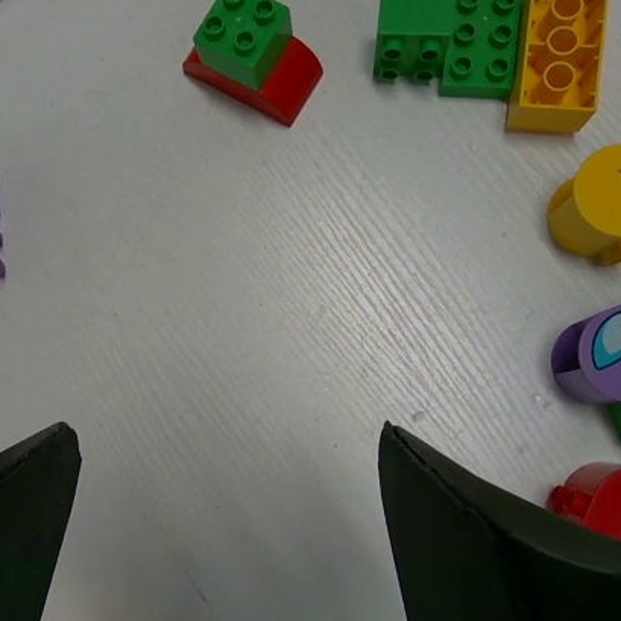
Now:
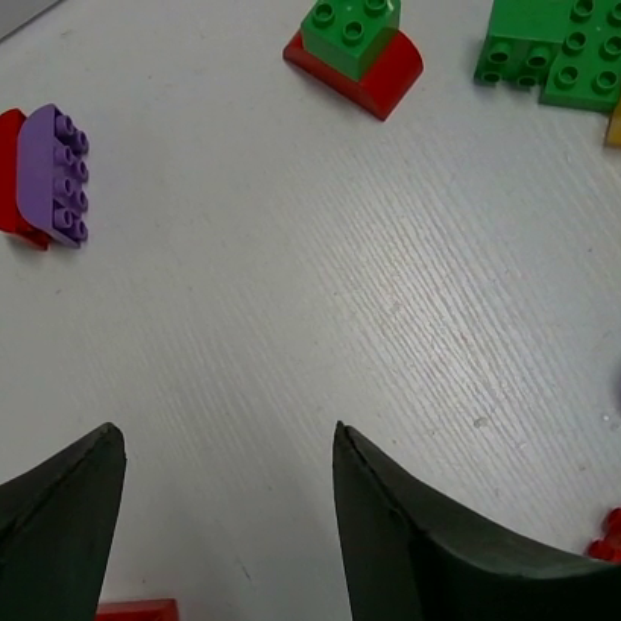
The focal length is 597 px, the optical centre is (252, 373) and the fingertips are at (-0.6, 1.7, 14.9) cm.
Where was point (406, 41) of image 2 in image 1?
[301, 46]
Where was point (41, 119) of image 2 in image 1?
out of view
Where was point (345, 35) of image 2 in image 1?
[237, 45]
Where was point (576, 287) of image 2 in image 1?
[494, 272]
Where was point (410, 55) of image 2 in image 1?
[308, 59]
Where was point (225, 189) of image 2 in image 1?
[140, 210]
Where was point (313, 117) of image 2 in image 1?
[220, 130]
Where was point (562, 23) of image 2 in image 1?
[449, 16]
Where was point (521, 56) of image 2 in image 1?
[414, 52]
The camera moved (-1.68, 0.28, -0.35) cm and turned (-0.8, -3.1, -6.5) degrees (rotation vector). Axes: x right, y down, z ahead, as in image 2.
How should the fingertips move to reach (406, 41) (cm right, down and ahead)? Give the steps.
Match in image 1: (301, 46)
Lens distortion: small
Corrected for the turn = (301, 46) rotated by (0.8, 3.1, 6.5) degrees = (372, 42)
Disparity in x = 372 - 406 = -34 px
Pixels from centre = 372 - 252 = 120 px
Depth = (focal length * move right - pixels from centre * move ahead) / disparity = (597 * (-1.68) - 120 * (-0.35)) / (-34) = (-1002.96 - (-42)) / (-34) = -960.96 / (-34) = 28.3 cm
Right of the camera: about 7.3 cm
Down from the camera: about -16.0 cm
From the fingertips = (right, down, depth) - fingertips = (7.3, -16.0, 28.3) - (-0.6, 1.7, 14.9) = (7.9, -17.7, 13.4) cm
If I closed now, would that point be between the fingertips? no
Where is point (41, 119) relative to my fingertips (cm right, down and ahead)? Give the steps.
Match in image 1: out of view, so can't triangulate
Depth by eye: about 28.8 cm
Right of the camera: about -10.3 cm
Down from the camera: about -12.4 cm
From the fingertips = (right, down, depth) - fingertips = (-10.3, -12.4, 28.8) - (-0.6, 1.7, 14.9) = (-9.7, -14.1, 13.9) cm
If I closed now, would that point be between the fingertips? no
